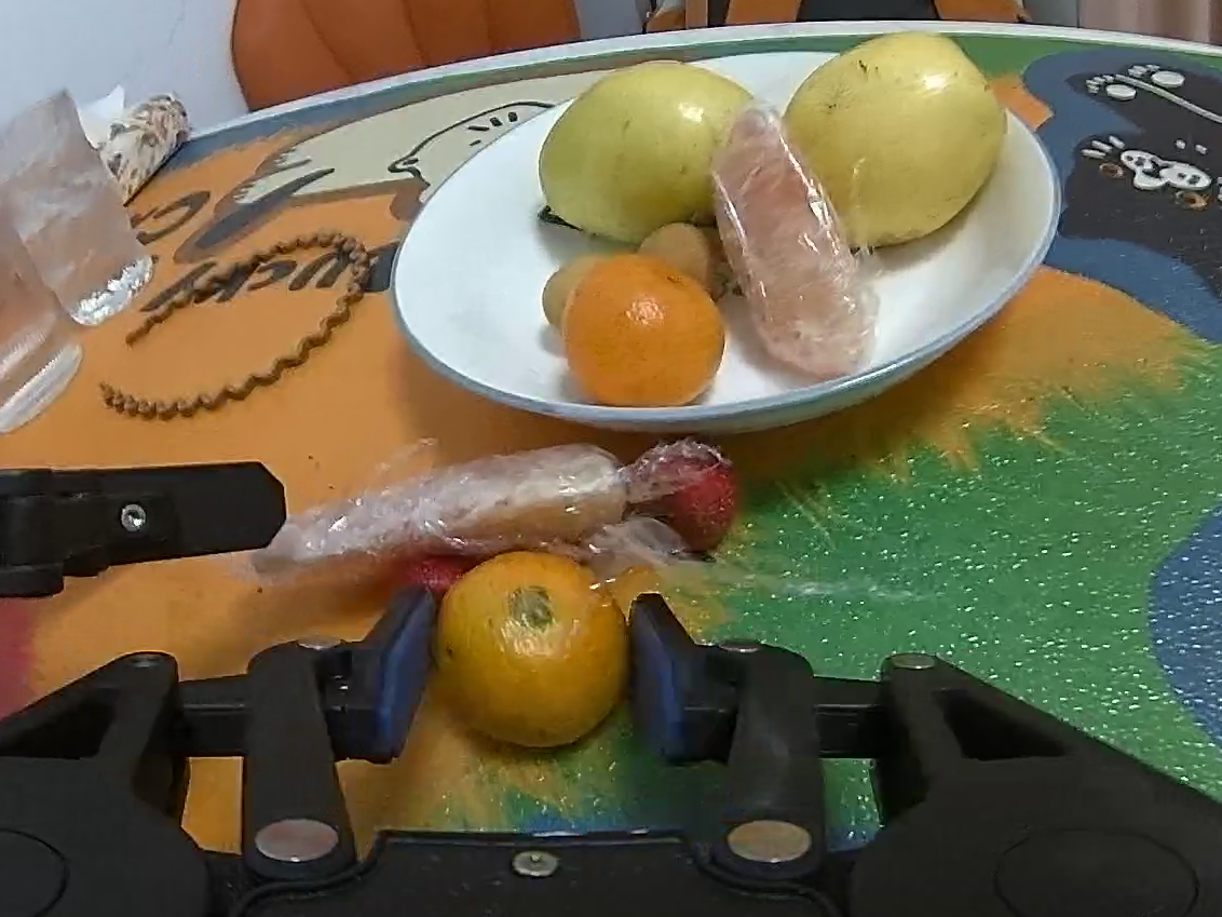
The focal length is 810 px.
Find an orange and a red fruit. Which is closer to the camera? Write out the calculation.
Orange: pixel (532, 655), depth ≈ 12.8 cm
Red fruit: pixel (688, 484), depth ≈ 16.6 cm
Compare the depths: 12.8 < 16.6
Answer: orange
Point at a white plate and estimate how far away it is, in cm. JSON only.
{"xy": [478, 255], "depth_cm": 27.3}
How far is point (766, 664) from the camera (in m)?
0.093
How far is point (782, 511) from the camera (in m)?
0.188
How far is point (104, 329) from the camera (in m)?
0.411
